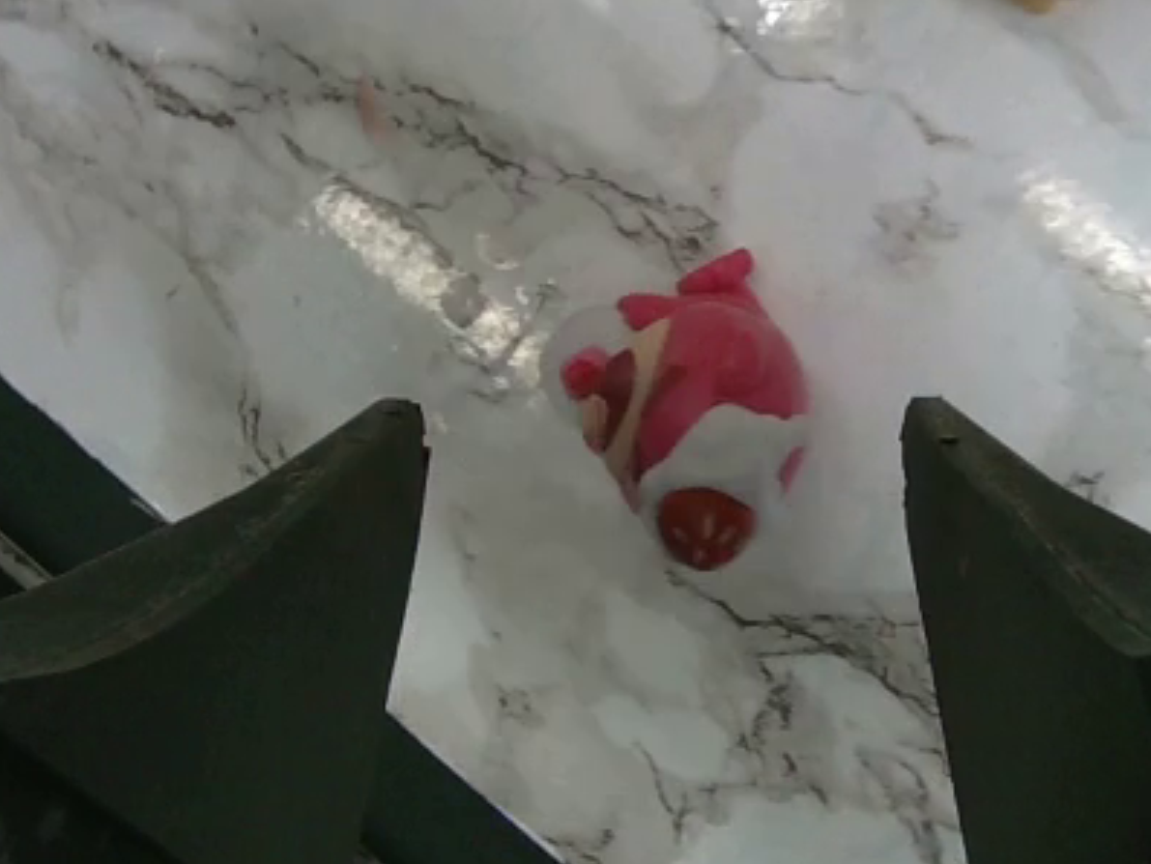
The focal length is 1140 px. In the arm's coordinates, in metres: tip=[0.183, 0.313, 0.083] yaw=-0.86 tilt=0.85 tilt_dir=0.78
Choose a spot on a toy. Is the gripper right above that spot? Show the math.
Toy: at (682, 387)
Going straight down, the gripper lands at: (670, 416)
Offset right in the picture ≈ 0.001 m
Offset up in the picture ≈ 0.004 m
Picture right, in the arm's axes = (cos(yaw), sin(yaw)) = (cos(-0.86), sin(-0.86)) = (0.652, -0.758)
Picture up, in the arm's axes = (-sin(yaw), cos(yaw)) = (0.758, 0.652)
Move = offset right · picture right + offset up · picture up = 0.001 · (0.652, -0.758) + 0.004 · (0.758, 0.652) = (0.004, 0.002) m
New position = tip + move = (0.183, 0.313) + (0.004, 0.002) = (0.187, 0.315) m
Length of the move = √(0.004² + 0.002²) = 0.004 m
Lined up (within 0.02 m)? 0.004 < 0.02, so yes
